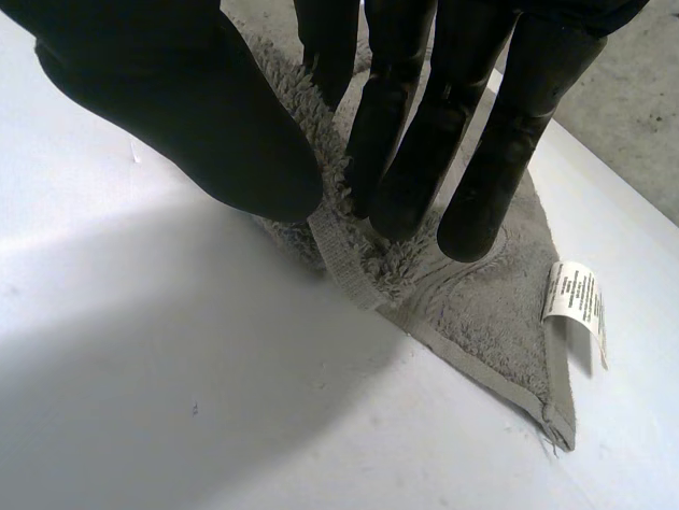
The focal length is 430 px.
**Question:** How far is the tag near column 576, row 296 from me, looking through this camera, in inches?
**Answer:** Approx. 8.0 inches

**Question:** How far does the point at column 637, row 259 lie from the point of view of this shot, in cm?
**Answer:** Approx. 35.6 centimetres

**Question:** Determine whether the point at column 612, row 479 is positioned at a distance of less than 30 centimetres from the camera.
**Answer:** Yes

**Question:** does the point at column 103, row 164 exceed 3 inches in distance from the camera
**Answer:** Yes

